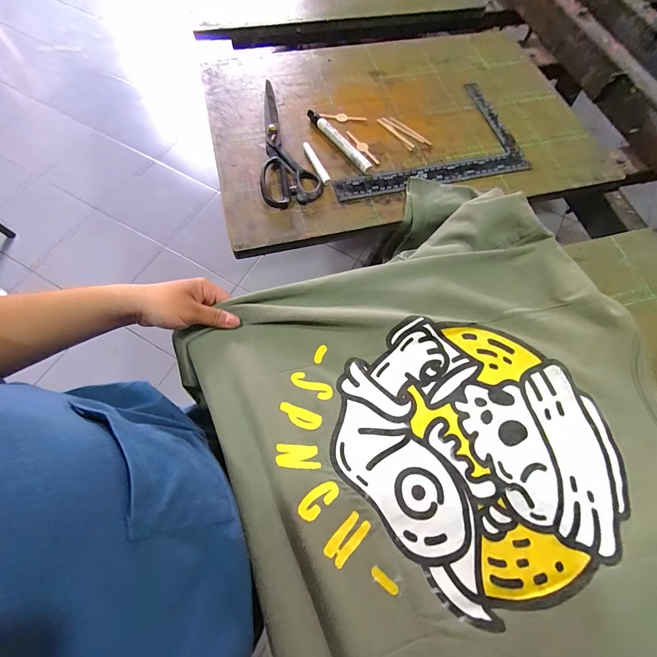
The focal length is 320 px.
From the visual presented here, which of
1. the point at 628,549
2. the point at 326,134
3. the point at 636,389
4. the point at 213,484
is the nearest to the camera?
the point at 213,484

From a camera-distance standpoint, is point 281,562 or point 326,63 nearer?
point 281,562

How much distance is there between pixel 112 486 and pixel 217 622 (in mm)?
120

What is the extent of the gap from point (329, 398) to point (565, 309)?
301mm

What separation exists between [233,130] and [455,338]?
1.473 ft

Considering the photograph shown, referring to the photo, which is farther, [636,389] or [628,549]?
[636,389]

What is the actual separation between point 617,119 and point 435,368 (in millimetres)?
608

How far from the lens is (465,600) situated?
26.0 centimetres

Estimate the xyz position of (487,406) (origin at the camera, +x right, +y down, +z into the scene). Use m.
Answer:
(0.166, 0.082, 0.332)

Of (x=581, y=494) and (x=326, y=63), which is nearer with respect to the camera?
(x=581, y=494)

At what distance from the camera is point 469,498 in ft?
0.967

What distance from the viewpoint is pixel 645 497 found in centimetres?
30.5

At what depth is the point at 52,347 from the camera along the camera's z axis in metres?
0.317

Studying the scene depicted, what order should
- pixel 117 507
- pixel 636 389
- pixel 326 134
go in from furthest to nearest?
pixel 326 134
pixel 636 389
pixel 117 507

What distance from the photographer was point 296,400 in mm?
323

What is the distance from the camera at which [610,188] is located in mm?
546

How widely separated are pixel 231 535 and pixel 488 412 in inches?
10.51

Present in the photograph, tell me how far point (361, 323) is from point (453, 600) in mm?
254

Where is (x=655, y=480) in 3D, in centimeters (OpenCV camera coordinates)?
(32.1, 14.9, 31.1)

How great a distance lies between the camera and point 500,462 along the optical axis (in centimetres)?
31.0

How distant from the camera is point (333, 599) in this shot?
0.811 feet

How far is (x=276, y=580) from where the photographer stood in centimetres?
25.5

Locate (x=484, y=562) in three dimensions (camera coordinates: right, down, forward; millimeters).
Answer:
(135, 203, 274)
